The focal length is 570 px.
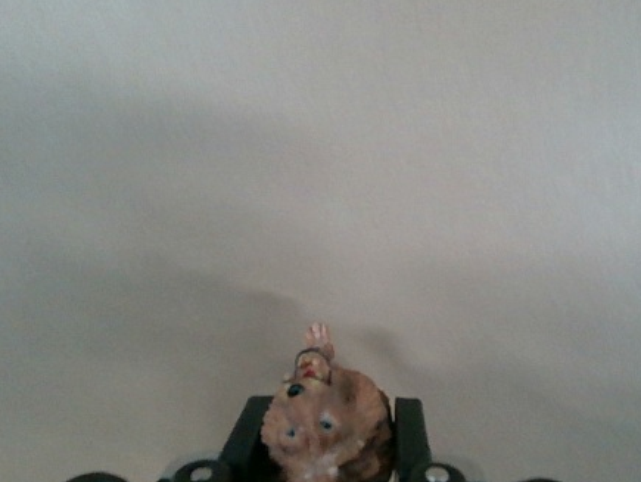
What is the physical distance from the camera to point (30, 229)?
231 millimetres

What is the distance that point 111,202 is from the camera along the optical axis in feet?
0.74

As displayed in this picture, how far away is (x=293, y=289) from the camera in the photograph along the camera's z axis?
220 mm

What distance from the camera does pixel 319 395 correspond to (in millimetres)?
131

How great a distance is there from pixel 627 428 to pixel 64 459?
0.741 feet

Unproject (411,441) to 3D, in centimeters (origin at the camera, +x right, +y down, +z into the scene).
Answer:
(2.2, 4.8, 13.5)

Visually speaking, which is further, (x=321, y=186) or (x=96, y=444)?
(x=96, y=444)

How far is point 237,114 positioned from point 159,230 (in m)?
0.05

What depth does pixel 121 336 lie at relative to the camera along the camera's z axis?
0.23 m

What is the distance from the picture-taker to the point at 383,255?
21.4 cm

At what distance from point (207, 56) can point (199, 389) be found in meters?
0.13

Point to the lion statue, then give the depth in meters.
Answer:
(329, 451), 0.127 meters

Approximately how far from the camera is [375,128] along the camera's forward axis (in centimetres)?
20.8

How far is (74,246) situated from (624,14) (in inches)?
8.71

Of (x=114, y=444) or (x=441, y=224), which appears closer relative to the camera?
(x=441, y=224)

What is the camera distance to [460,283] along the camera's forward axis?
0.21 meters

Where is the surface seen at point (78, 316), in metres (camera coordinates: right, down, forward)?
(-0.095, 0.030, 0.233)
